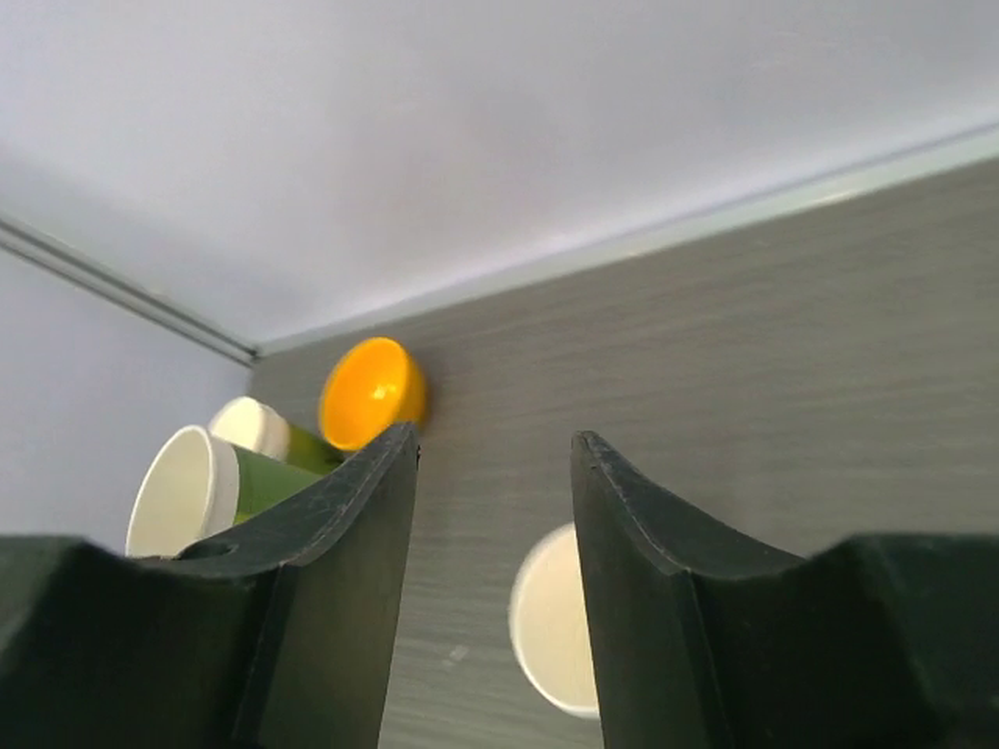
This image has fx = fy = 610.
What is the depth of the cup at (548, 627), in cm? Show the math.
Physical size ≈ 7.9 cm
Edges: (537, 543), (559, 707)
Size in the image = √((559 - 537)² + (707 - 543)²) = 165 px
Depth = focal length × physical size / size in the image = 610 × 7.9 / 165 = 29.2 cm
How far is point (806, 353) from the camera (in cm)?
39.8
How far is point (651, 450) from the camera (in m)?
0.434
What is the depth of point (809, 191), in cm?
45.0
